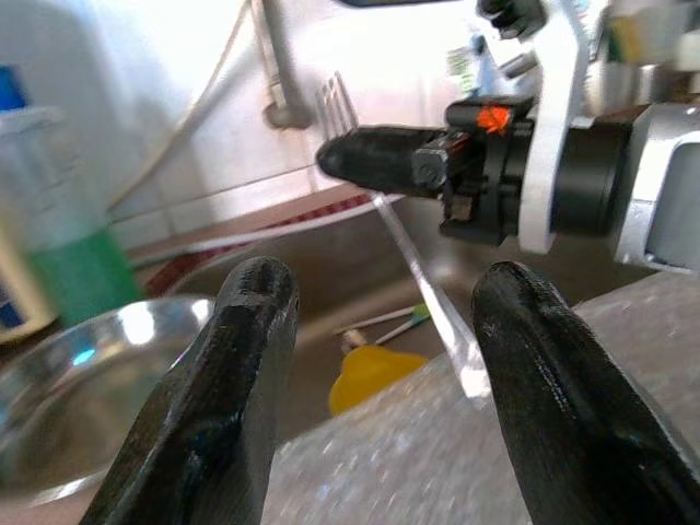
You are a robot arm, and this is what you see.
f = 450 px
Q1. Would you say the spot at pixel 479,138 sits under 100 mm away from the camera? Answer yes or no.
A1. No

Q2. Which of the spot at pixel 502,301 and the spot at pixel 551,221 is the camera farther from?
A2. The spot at pixel 551,221

Q3. How far are the spot at pixel 502,301 and the spot at pixel 551,221 from each other?
A3. 97 mm

Q4. Determine whether the spot at pixel 200,393 or the spot at pixel 183,186 is closer to the camera.
A4. The spot at pixel 200,393

Q5. I'm trying to figure out if the spot at pixel 429,56 or the spot at pixel 203,193 is closer to the camera. Which?
A5. The spot at pixel 203,193

Q6. Tell me the distance between the spot at pixel 200,393 and the spot at pixel 429,56.
A6. 650 mm

